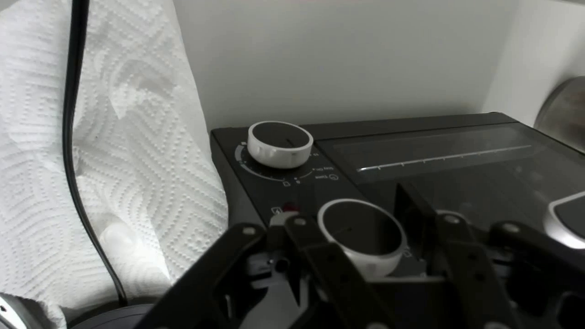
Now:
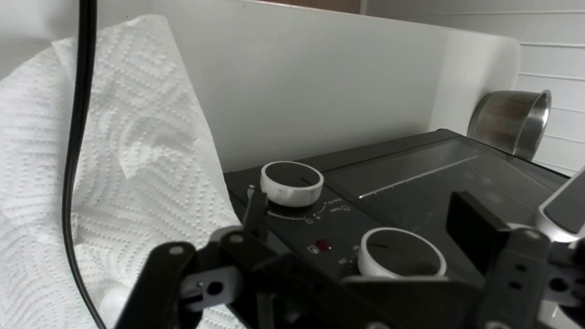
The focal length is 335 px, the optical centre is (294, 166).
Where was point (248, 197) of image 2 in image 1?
[235, 153]
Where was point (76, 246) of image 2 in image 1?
[77, 177]
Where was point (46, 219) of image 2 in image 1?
[52, 148]
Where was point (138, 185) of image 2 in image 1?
[126, 126]
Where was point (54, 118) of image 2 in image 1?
[56, 54]
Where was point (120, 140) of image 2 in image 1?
[110, 81]
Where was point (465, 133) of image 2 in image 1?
[532, 121]
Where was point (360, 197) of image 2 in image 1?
[359, 170]
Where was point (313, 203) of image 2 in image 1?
[297, 167]
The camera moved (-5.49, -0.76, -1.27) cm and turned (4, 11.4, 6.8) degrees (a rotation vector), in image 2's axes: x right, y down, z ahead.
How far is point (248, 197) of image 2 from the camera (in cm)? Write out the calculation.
Match in image 1: (235, 153)
Lens distortion: small
Without the rotation = (235, 153) rotated by (-4, -11.4, -6.8) degrees = (163, 188)
Shift in x = 163 - 248 = -85 px
Pixels from centre = 163 - 294 = -131 px
Depth = (focal length * move right - pixels from centre * move ahead) / shift = (335 * (-5.49) - (-131) * (-1.27)) / (-85) = (-1839.15 - 166.37) / (-85) = -2005.52 / (-85) = 23.6 cm
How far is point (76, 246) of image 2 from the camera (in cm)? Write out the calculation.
Match in image 1: (77, 177)
Lens distortion: small
Without the rotation = (77, 177) rotated by (-4, -11.4, -6.8) degrees = (-31, 239)
Shift in x = -31 - 76 = -107 px
Pixels from centre = -31 - 294 = -325 px
Depth = (focal length * move right - pixels from centre * move ahead) / shift = (335 * (-5.49) - (-325) * (-1.27)) / (-107) = (-1839.15 - 412.75) / (-107) = -2251.9 / (-107) = 21.0 cm
